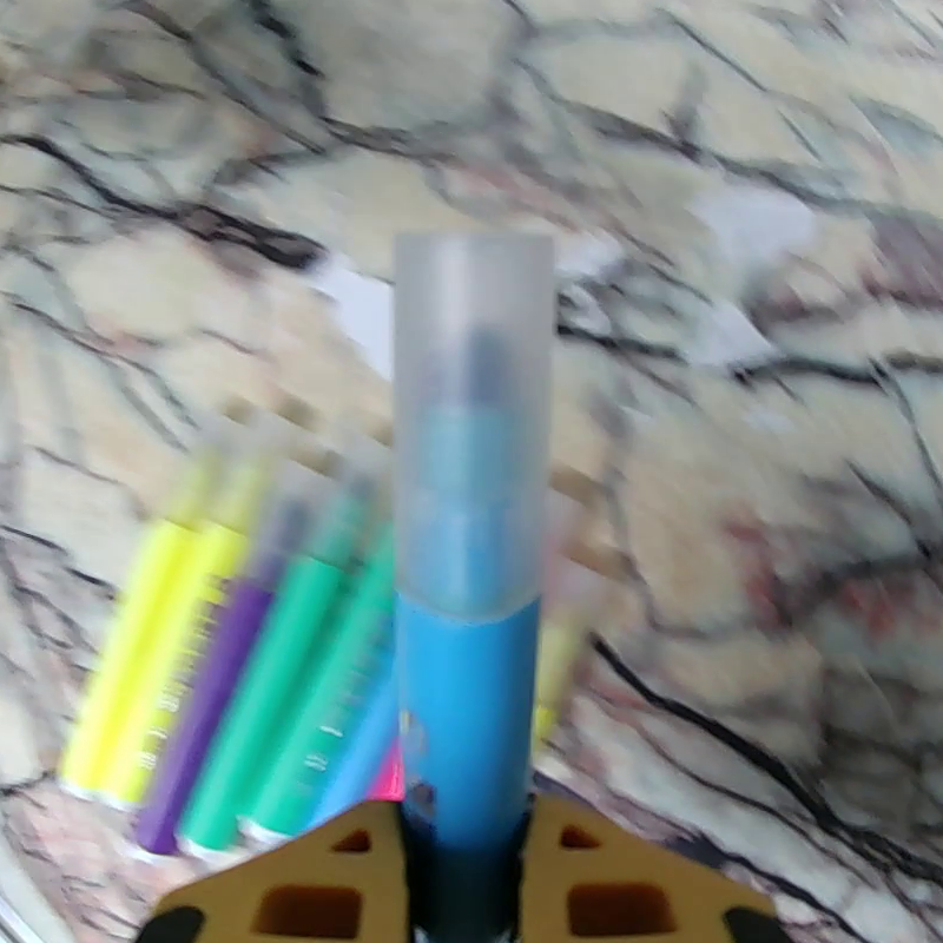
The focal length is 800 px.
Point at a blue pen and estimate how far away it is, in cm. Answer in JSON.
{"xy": [472, 295], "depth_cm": 6.7}
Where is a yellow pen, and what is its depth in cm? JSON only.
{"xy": [167, 538], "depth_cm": 21.6}
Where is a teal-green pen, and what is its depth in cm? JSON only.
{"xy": [335, 688], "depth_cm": 19.0}
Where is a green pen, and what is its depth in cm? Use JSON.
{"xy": [283, 655], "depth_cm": 19.6}
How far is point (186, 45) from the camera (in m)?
0.30
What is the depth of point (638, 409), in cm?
20.6
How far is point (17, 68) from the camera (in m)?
0.34
